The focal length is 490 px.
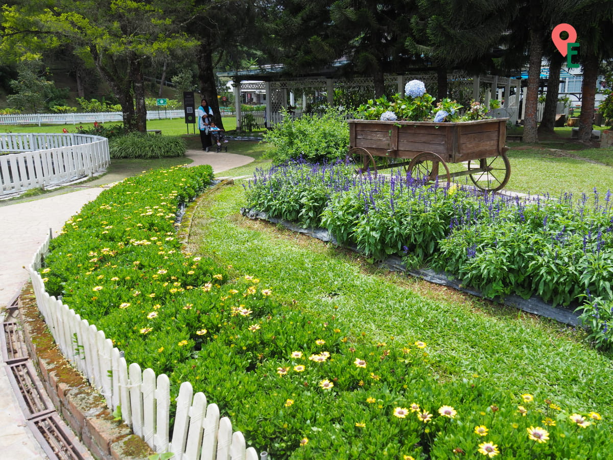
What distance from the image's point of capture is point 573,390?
2916mm

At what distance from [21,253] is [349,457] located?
18.2 ft

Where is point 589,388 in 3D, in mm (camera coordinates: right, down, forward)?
(1698, 953, 2932)

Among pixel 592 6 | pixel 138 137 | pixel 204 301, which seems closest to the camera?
pixel 204 301

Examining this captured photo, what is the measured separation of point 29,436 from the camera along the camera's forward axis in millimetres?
2865

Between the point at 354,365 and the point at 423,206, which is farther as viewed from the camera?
the point at 423,206

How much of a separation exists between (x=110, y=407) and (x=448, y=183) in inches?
203

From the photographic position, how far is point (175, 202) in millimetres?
7430

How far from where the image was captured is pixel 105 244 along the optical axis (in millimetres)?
4973

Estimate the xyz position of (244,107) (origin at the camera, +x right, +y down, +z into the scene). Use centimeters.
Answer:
(-614, -1221, 4872)

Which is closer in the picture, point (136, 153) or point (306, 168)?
point (306, 168)

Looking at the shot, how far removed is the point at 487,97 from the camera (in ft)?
76.6

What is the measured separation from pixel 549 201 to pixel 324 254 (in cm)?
234

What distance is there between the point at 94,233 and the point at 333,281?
275cm

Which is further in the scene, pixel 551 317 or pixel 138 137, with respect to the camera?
pixel 138 137

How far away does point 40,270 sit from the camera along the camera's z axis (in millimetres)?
4367

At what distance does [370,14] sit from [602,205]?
39.9 feet

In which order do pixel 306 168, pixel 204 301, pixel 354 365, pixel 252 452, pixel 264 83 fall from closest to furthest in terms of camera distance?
pixel 252 452 < pixel 354 365 < pixel 204 301 < pixel 306 168 < pixel 264 83

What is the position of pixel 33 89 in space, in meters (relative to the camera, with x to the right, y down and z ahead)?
(-24.24, -12.45, 43.34)

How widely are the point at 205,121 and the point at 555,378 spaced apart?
15.0 m

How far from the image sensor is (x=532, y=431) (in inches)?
80.4

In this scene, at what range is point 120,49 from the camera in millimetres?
13969

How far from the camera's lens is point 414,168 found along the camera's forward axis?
27.0 feet
